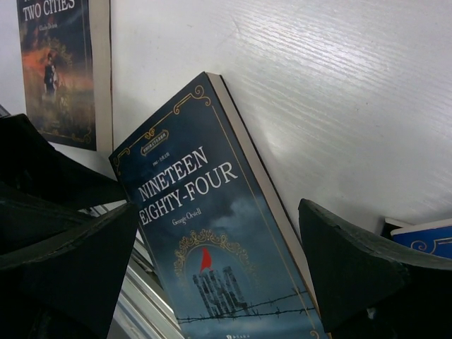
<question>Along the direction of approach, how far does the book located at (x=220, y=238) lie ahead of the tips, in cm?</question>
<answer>1.5 cm.</answer>
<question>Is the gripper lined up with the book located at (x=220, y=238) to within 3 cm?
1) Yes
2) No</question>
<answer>2</answer>
